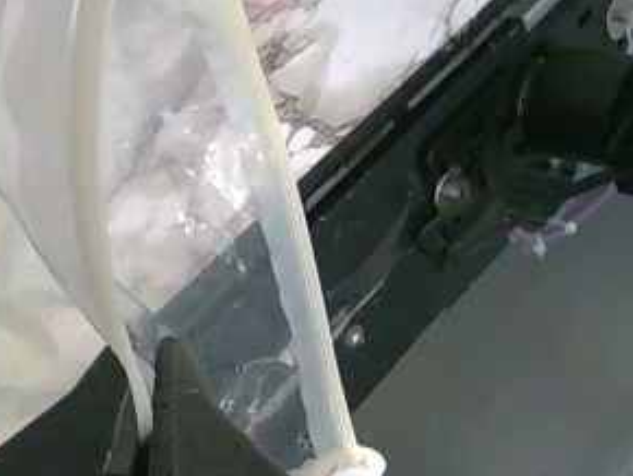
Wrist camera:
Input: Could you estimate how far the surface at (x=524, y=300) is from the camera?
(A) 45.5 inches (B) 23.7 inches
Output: (B)
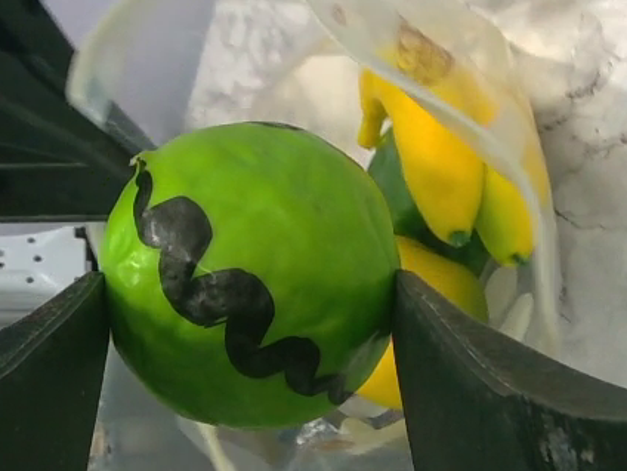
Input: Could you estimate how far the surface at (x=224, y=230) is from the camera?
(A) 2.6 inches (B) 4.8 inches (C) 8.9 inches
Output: (B)
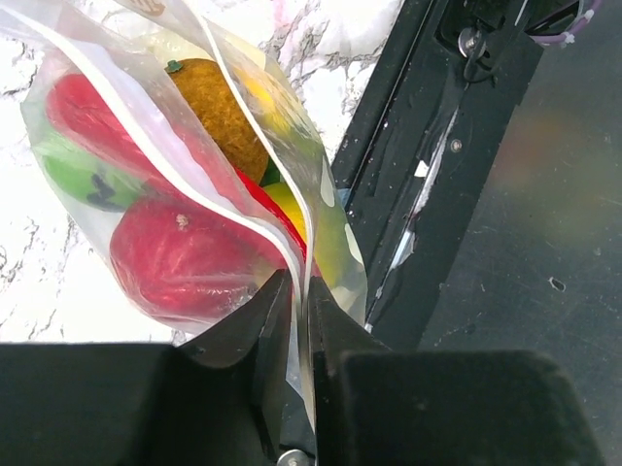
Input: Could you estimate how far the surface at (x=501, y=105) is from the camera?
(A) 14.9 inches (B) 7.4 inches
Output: (A)
